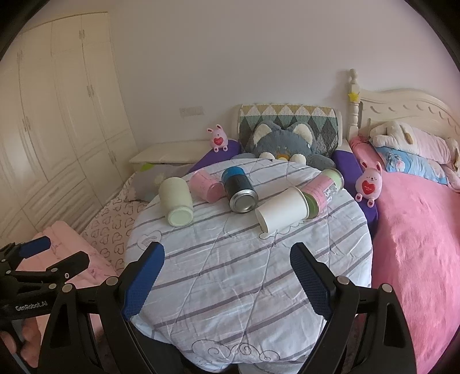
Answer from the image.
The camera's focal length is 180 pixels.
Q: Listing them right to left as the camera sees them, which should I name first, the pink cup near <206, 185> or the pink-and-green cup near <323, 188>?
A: the pink-and-green cup
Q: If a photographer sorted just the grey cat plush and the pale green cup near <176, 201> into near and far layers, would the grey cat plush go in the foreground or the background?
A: the background
